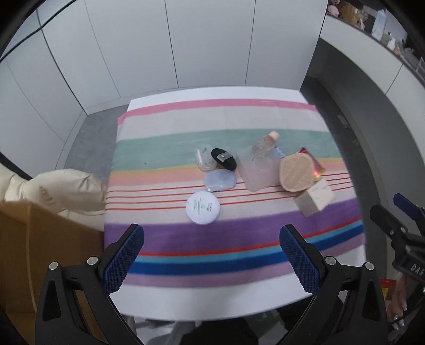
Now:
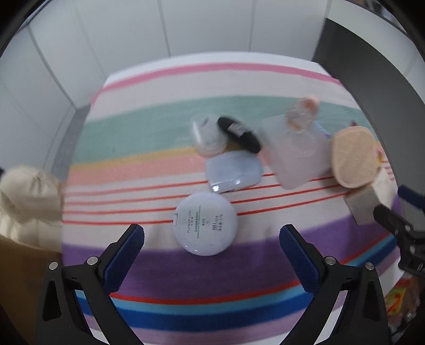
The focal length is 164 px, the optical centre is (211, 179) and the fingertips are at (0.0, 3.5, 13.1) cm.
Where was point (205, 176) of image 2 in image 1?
[204, 182]
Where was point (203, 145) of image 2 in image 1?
[203, 165]
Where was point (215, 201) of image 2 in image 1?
[208, 196]
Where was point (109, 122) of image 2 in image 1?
[138, 143]
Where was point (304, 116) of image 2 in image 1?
[264, 148]
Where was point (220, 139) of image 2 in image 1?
[213, 161]
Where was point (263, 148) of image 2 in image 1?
[237, 167]
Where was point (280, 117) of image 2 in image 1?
[249, 148]
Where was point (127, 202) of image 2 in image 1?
[156, 196]
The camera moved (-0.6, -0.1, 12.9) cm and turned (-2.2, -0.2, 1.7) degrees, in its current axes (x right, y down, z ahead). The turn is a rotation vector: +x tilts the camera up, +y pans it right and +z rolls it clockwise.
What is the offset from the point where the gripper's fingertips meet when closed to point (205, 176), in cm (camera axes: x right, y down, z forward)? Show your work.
In image 1: (204, 182)
Lens distortion: small
With the camera's turn undone = (204, 182) rotated by (2.2, 0.2, -1.7) degrees = (205, 176)
Parallax in x = 205 - 205 = 0 px, too small to triangulate
Depth ~ 16.2 cm
Right of the camera = (x - centre x) * depth / focal length = (205 - 211) * 16.2 / 164 = -0.6 cm
Down from the camera = (y - centre y) * depth / focal length = (176 - 179) * 16.2 / 164 = -0.3 cm
Offset = (right, down, depth) - fingertips = (-0.6, -0.3, 16.2) - (0.0, 3.5, 13.1) = (-0.6, -3.8, 3.1) cm
If I closed now, would that point be between the fingertips? no
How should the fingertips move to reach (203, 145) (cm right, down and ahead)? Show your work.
In image 1: (203, 165)
Lens distortion: too large to triangulate
Depth ~ 17.4 cm
Right of the camera = (x - centre x) * depth / focal length = (203 - 211) * 17.4 / 164 = -0.8 cm
Down from the camera = (y - centre y) * depth / focal length = (145 - 179) * 17.4 / 164 = -3.6 cm
Offset = (right, down, depth) - fingertips = (-0.8, -3.6, 17.4) - (0.0, 3.5, 13.1) = (-0.8, -7.1, 4.3) cm
If I closed now, would that point be between the fingertips? no
